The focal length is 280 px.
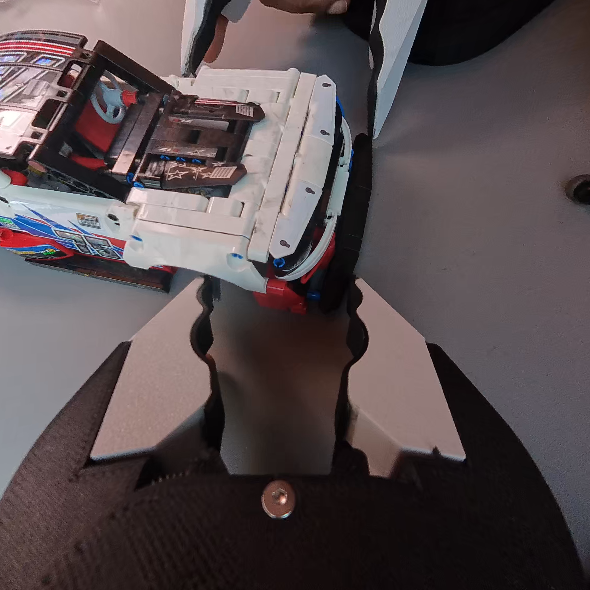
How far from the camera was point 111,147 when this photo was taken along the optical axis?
135mm

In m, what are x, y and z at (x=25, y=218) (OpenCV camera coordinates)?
(-0.138, -0.038, 0.139)

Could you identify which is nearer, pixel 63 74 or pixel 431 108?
pixel 63 74

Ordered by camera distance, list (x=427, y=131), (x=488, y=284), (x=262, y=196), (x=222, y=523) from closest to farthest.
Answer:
(x=222, y=523) → (x=262, y=196) → (x=488, y=284) → (x=427, y=131)

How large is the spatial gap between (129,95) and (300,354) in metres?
0.160

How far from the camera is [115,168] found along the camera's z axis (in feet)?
0.420

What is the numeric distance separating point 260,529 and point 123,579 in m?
0.020

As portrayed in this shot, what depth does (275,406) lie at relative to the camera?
0.455ft

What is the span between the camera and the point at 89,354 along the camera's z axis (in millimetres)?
154

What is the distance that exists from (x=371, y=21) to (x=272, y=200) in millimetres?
187

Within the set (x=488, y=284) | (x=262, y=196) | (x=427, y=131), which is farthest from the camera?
(x=427, y=131)

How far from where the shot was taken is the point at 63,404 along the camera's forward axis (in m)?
0.145

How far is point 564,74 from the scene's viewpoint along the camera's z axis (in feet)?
0.631

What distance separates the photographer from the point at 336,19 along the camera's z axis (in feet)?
0.752

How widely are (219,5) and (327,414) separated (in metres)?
0.223

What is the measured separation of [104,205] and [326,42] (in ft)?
0.681

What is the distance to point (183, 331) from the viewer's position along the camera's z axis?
0.093 m

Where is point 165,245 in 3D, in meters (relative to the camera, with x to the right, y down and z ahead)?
(-0.057, -0.021, 0.123)

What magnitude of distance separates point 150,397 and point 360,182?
0.500ft

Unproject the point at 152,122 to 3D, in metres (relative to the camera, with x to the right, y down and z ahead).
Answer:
(-0.070, -0.083, 0.138)

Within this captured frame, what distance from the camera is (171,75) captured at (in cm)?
15.5

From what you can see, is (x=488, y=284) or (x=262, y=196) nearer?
(x=262, y=196)
